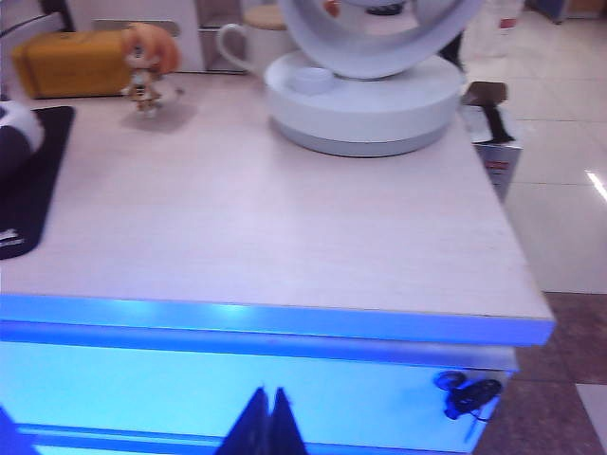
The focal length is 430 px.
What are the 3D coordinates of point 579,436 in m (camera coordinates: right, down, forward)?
(0.583, 0.455, 0.929)

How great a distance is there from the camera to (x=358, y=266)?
30.0 centimetres

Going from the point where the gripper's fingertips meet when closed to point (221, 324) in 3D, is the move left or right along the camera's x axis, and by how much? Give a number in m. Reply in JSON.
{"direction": "left", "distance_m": 0.049}

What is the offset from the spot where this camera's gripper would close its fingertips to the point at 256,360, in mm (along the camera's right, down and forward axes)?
(-30, 62, 221)

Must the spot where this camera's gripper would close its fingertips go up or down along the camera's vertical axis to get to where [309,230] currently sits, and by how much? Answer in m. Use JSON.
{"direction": "up", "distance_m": 0.034}

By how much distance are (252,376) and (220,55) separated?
0.444 m

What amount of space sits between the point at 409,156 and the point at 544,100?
2454mm

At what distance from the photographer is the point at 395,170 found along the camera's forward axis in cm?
40.0

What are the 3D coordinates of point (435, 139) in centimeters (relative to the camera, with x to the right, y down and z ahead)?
(12.9, -8.8, 44.0)

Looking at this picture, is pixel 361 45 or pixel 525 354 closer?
pixel 361 45

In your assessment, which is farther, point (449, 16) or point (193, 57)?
point (193, 57)

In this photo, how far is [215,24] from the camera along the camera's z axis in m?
0.567

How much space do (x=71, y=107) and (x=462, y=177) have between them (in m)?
0.444

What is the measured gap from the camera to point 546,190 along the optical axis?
5.658 feet

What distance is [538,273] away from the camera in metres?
1.351

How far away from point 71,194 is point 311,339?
0.241 m

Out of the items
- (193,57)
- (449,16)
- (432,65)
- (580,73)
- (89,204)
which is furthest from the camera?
(580,73)

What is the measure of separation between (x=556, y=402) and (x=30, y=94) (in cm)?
116.7

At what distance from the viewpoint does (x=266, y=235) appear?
328 millimetres

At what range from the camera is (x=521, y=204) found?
1.647 meters

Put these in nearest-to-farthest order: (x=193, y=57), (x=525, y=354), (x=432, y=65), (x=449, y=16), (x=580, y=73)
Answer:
(x=449, y=16), (x=432, y=65), (x=193, y=57), (x=525, y=354), (x=580, y=73)

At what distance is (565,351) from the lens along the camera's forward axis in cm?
110.4

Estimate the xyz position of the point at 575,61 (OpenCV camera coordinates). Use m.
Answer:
(1.836, -1.138, 2.981)

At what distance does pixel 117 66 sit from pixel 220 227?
303 millimetres

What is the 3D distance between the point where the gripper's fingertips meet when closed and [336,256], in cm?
21.6

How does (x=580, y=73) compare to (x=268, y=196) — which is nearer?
(x=268, y=196)

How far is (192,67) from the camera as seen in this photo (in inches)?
23.67
